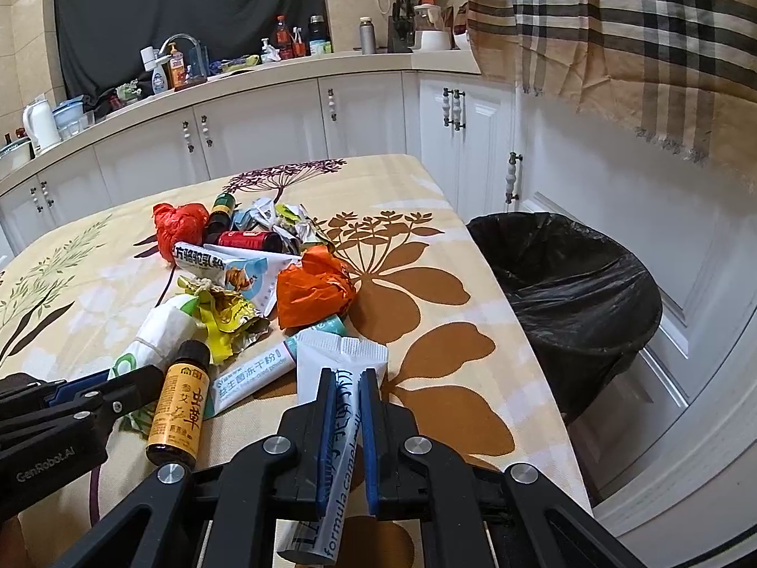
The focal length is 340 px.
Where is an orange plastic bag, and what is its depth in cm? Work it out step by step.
Location: (315, 289)
Edge pixels: (277, 298), (347, 272)
Size in the image = sqrt((347 - 277)^2 + (298 - 272)^2) = 75 px
True size ≈ 4.2 cm
Depth = focal length * true size / size in the image = 340 * 4.2 / 75 = 19.0 cm
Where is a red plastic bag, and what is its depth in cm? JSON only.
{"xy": [186, 222], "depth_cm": 26.3}
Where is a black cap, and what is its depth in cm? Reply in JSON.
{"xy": [192, 352], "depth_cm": 16.8}
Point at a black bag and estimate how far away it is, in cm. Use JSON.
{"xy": [585, 301], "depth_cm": 37.2}
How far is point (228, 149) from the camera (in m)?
1.073
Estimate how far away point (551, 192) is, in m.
0.552
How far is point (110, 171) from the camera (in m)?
1.001
